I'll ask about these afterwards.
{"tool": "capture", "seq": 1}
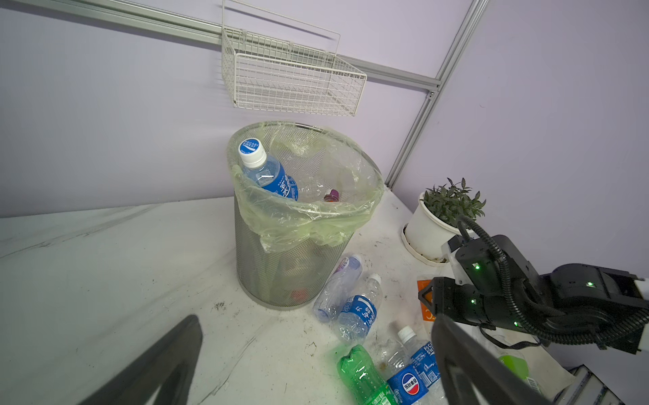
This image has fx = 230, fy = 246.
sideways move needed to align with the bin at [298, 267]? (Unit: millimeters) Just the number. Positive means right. -29
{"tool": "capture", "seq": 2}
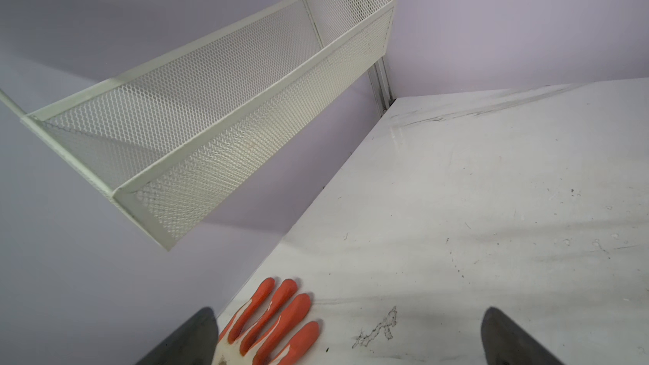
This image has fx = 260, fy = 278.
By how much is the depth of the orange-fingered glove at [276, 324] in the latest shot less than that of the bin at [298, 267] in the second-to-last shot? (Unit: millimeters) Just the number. 138
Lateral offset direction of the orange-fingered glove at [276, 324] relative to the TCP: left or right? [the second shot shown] left
